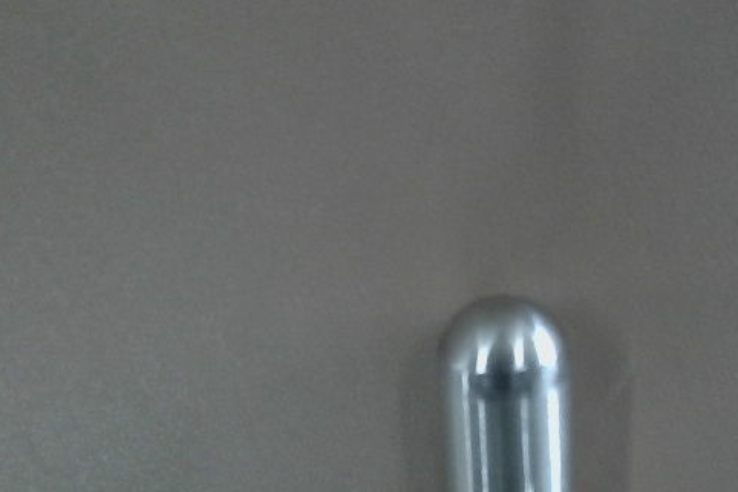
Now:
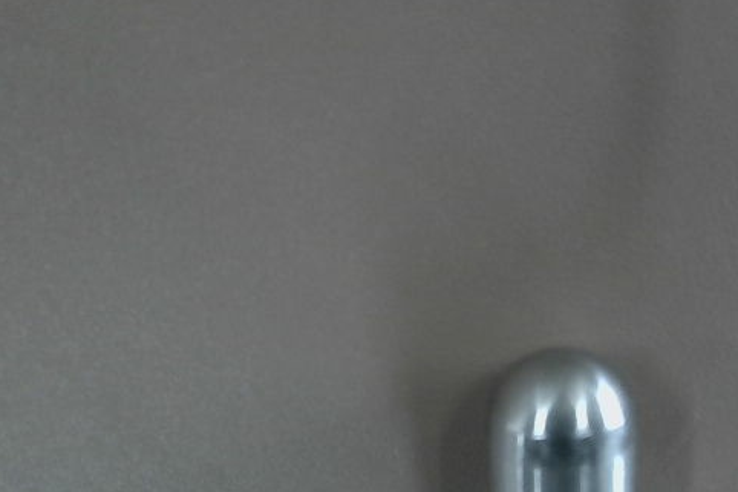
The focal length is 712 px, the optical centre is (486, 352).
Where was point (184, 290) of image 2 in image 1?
[162, 242]
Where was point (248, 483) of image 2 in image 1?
[223, 426]
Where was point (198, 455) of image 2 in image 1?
[177, 399]
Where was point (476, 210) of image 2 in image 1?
[426, 169]
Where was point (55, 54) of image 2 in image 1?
[44, 24]
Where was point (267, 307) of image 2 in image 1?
[237, 259]
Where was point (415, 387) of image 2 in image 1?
[375, 334]
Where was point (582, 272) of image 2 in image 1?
[524, 226]
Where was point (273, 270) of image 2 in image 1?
[242, 224]
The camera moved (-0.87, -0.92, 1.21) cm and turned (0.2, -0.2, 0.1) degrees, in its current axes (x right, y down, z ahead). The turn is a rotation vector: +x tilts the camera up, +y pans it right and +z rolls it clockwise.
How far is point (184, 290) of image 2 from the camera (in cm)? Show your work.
Match in image 1: (162, 242)
Lens distortion: small
With the camera's turn undone = (162, 242) rotated by (-0.2, 0.2, -0.1) degrees = (165, 245)
Disparity in y = 245 − 290 = -45 px
Pixels from centre = 245 − 352 = -107 px
Depth = (focal length × move down − pixels from centre × move ahead) / disparity = (712 × (-0.92) − (-107) × 1.21) / (-45) = (-655.04 − (-129.47)) / (-45) = -525.57 / (-45) = 11.7 cm
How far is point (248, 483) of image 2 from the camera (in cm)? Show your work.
Match in image 1: (223, 426)
Lens distortion: small
With the camera's turn undone = (223, 426) rotated by (-0.2, 0.2, -0.1) degrees = (226, 429)
Disparity in y = 429 − 483 = -54 px
Pixels from centre = 429 − 352 = 77 px
Depth = (focal length × move down − pixels from centre × move ahead) / disparity = (712 × (-0.92) − 77 × 1.21) / (-54) = (-655.04 − 93.17) / (-54) = -748.21 / (-54) = 13.9 cm
